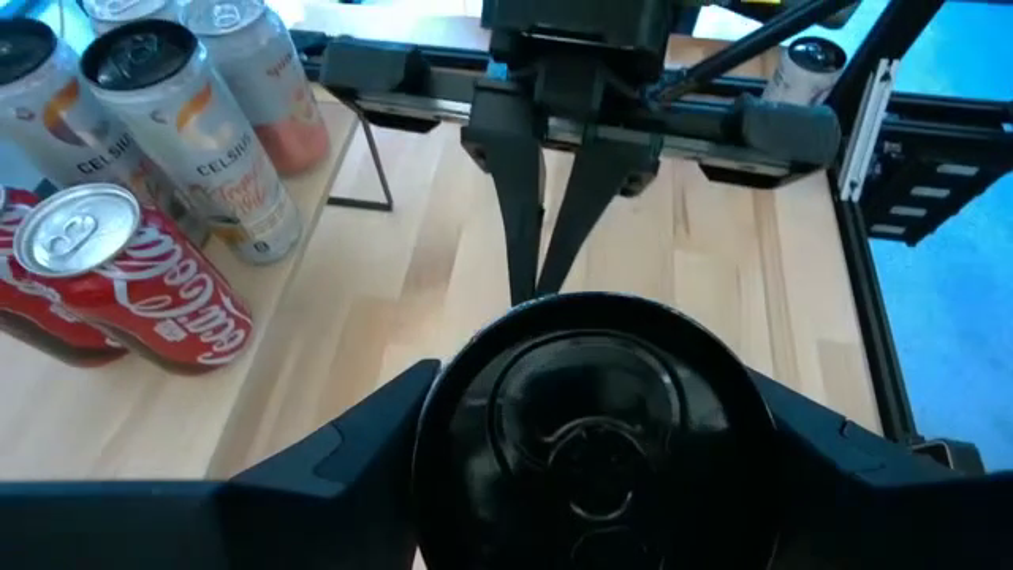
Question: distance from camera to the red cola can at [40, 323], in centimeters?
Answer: 27.8 cm.

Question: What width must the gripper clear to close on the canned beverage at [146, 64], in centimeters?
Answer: 5.3 cm.

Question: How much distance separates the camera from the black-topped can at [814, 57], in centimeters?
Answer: 49.4 cm.

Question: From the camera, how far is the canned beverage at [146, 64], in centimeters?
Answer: 25.5 cm.

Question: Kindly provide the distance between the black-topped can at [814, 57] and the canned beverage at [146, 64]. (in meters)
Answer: 0.547 m.

